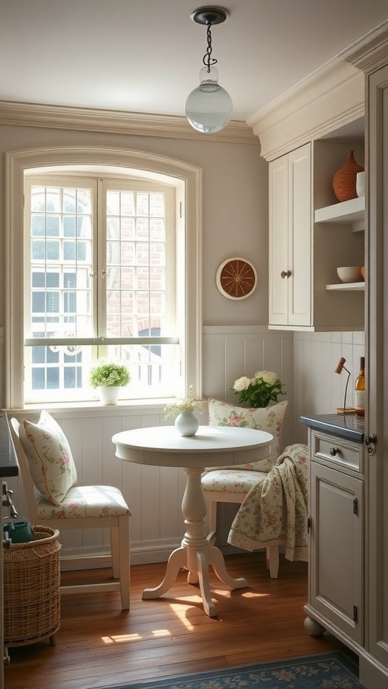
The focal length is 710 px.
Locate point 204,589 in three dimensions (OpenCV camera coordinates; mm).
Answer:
(53, 1246, 3619)

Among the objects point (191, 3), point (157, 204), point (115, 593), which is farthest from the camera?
point (157, 204)

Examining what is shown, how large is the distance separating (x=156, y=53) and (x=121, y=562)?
248 cm

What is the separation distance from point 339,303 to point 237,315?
866mm

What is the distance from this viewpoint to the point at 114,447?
171 inches

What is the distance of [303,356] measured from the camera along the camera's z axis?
463 cm

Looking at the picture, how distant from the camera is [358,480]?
113 inches

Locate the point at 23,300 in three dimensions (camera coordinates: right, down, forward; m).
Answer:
(-1.01, -0.26, 4.25)

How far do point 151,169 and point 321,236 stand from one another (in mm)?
1193

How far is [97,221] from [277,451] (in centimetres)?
182

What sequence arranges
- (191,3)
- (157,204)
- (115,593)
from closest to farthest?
(191,3) → (115,593) → (157,204)

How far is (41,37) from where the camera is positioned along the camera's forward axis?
3.09 metres

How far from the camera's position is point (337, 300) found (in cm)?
393

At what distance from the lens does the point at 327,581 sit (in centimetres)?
314

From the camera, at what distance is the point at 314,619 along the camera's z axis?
3.27 meters

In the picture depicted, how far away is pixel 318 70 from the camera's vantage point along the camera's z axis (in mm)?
3492

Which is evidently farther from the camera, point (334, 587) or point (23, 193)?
point (23, 193)

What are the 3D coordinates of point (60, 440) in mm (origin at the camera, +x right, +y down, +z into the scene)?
(-703, 505, 3750)

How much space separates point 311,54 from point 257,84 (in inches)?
19.2

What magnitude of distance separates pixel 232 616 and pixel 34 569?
3.34ft

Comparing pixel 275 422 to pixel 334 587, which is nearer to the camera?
pixel 334 587

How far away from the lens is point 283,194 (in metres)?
4.27

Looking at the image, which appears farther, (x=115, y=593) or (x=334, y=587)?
(x=115, y=593)
